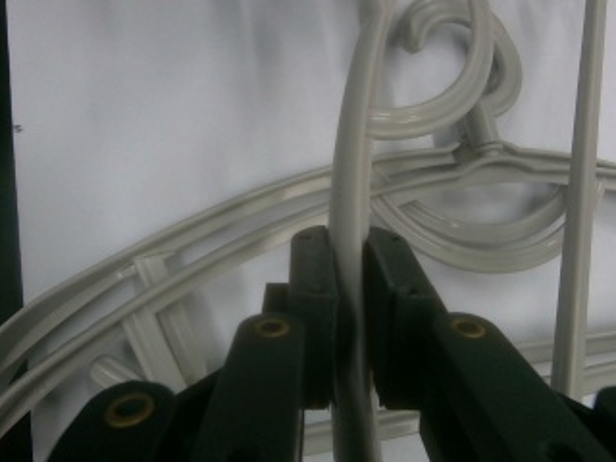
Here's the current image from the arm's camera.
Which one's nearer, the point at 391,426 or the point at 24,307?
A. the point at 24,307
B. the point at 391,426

A. the point at 24,307

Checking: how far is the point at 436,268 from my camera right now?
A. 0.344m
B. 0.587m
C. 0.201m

C. 0.201m

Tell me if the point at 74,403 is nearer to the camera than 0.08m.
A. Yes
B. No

B. No

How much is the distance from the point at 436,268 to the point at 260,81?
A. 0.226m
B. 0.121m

B. 0.121m

